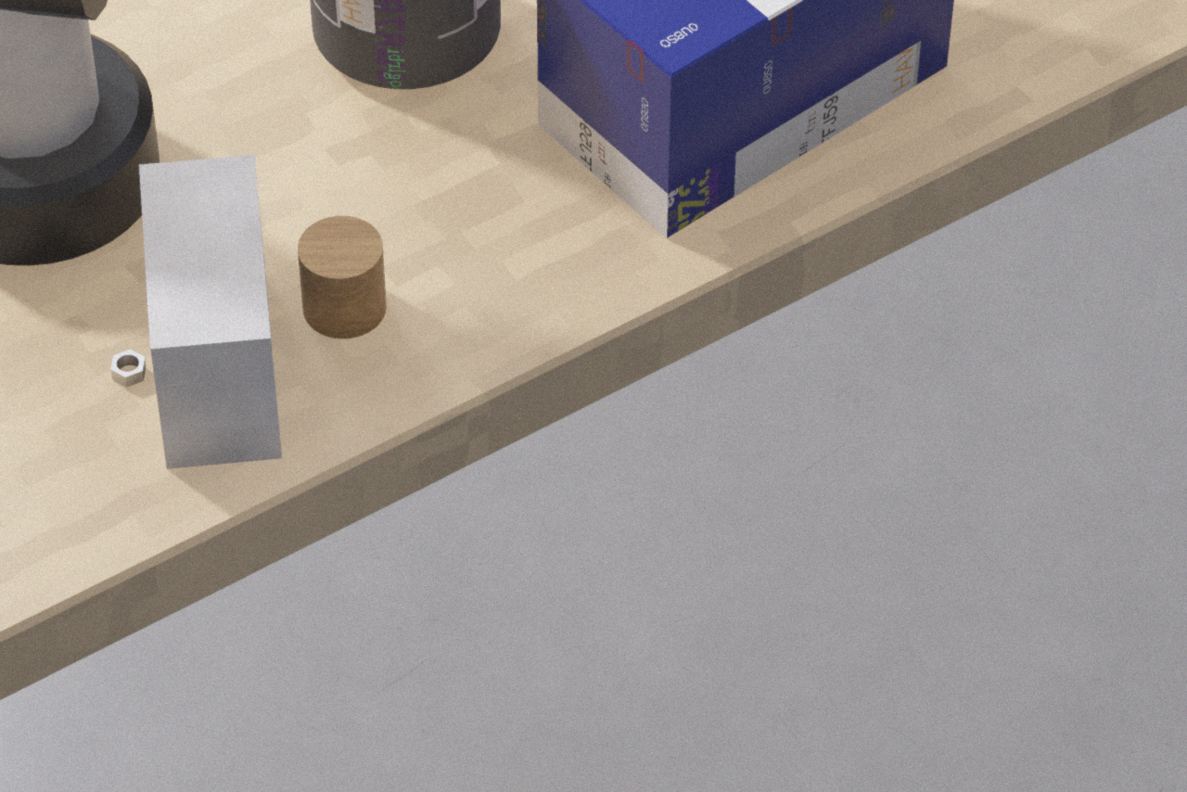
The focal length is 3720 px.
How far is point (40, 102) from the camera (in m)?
1.128
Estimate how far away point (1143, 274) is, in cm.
222.2
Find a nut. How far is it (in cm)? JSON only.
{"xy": [125, 361], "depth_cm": 113.5}
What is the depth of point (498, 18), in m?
1.215
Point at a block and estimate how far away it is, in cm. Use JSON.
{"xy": [209, 312], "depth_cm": 107.7}
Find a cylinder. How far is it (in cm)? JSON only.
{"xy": [342, 276], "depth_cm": 112.3}
